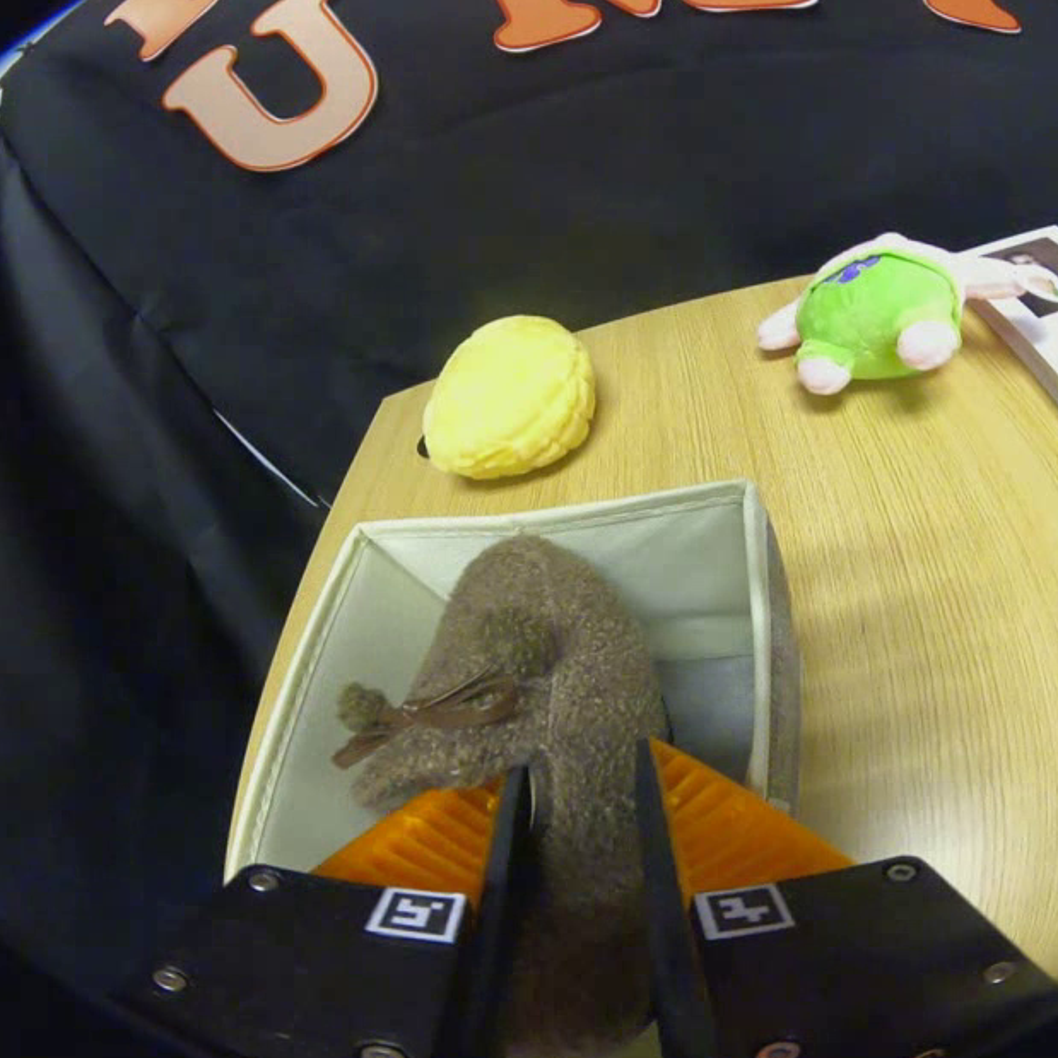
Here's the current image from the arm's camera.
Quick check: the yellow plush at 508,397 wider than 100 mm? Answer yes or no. Yes.
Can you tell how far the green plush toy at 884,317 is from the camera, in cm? Maybe 31.4 cm.
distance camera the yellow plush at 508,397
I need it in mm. Roughly 418 mm.
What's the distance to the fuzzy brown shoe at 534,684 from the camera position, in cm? Around 14.7 cm.
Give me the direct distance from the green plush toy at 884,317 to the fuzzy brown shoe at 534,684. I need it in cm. Best guess: 34.2 cm.
